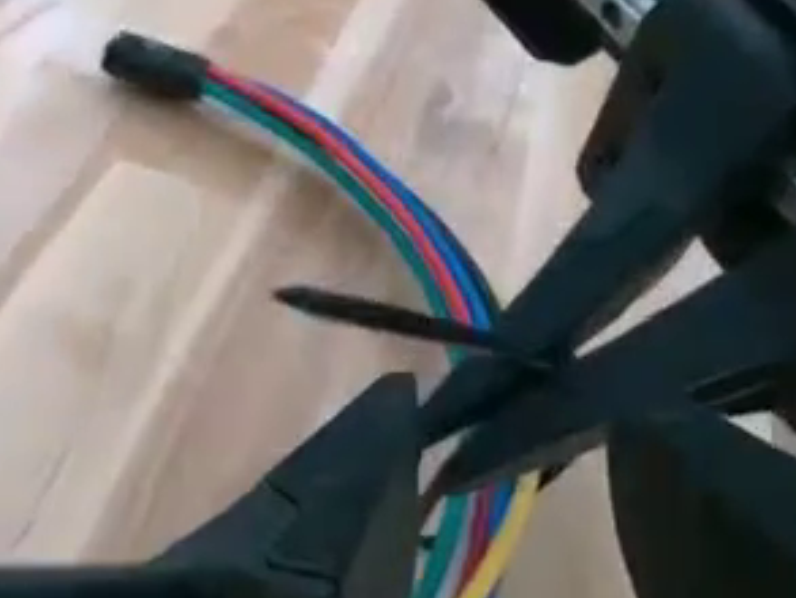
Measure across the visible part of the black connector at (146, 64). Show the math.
Actual size ≈ 3.5 cm
Endpoints: (104, 50), (201, 84)
Size in the image = √((201 − 104)² + (84 − 50)²) = 103 px
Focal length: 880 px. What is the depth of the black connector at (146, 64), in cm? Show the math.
Depth = focal length × actual size ÷ size in the image = 880 × 3.5 ÷ 103 = 29.9 cm
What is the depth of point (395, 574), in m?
0.08
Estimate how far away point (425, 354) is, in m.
0.26
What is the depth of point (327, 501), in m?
0.07
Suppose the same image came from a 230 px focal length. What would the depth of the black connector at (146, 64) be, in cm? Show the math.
Depth = focal length × actual size ÷ size in the image = 230 × 3.5 ÷ 103 = 7.8 cm
